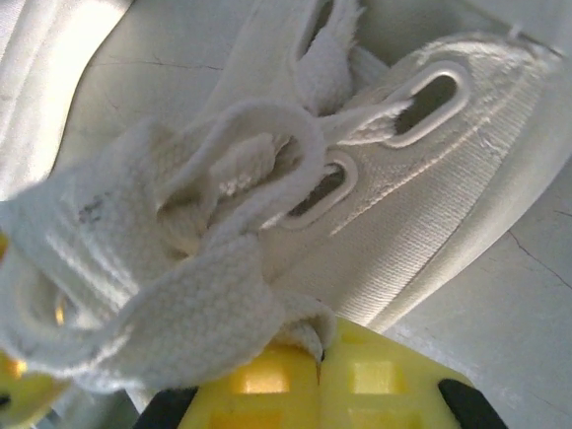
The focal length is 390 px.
Is the tool tip left of the shoe seen at x=64, y=2? Answer yes or no.
no
Determine the axial distance between the fingertips and the shoe seen at x=64, y=2. Measure in centimetres. Roughly is fine. Number only.
12
Give the vertical distance between the gripper's pointing direction and the shoe seen at x=64, y=2 in the hand-mounted camera view. Measure in centimetres. Roughly is fine. Number only. Use signs: + is down.
-7
